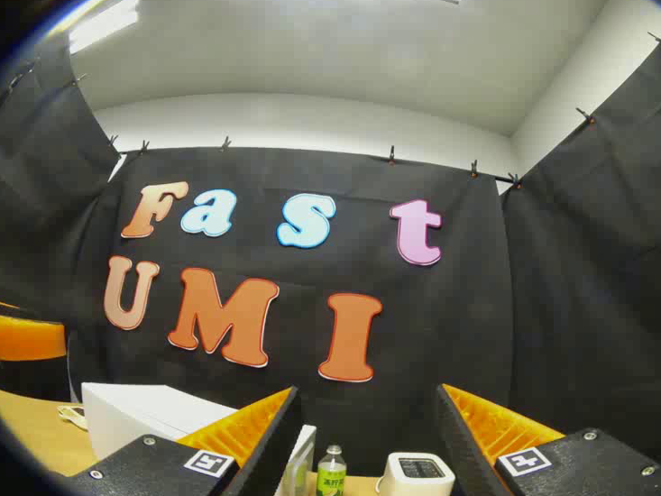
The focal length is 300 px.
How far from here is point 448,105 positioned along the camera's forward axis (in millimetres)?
1838

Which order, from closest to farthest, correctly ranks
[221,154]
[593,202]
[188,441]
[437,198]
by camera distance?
1. [188,441]
2. [593,202]
3. [437,198]
4. [221,154]

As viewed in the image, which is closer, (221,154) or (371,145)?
(221,154)

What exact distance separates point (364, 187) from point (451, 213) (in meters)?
0.34

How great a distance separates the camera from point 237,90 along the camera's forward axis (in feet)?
6.64

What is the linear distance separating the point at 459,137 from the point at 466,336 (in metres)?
1.75

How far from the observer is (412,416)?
2.184 ft

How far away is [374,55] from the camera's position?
156.1 cm

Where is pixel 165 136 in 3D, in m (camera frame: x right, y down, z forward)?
(-1.289, -0.964, 1.765)

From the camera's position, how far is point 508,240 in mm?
948

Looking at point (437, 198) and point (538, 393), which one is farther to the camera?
point (437, 198)

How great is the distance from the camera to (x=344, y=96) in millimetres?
2003

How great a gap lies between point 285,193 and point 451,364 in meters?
0.87

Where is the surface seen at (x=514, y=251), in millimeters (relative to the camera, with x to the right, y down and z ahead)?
(673, 7, 898)

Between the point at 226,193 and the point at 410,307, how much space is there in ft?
2.68

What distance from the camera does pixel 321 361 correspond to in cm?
75.9

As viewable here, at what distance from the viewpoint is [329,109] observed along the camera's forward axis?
1.92 meters
